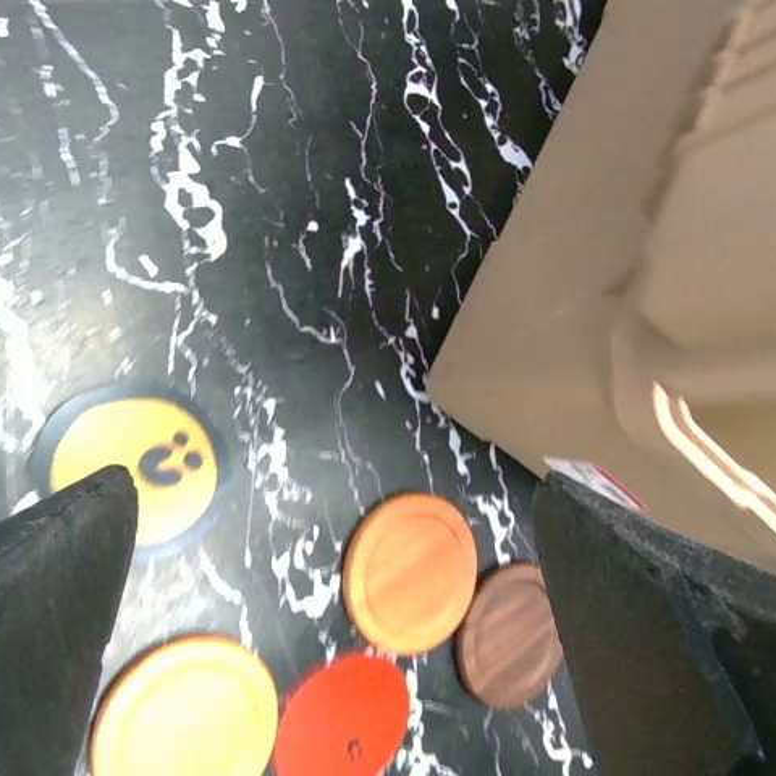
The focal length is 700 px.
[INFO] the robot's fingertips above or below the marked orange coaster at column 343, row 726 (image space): above
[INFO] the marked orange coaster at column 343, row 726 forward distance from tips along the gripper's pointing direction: 2.0 cm
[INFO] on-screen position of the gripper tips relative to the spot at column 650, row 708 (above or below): above
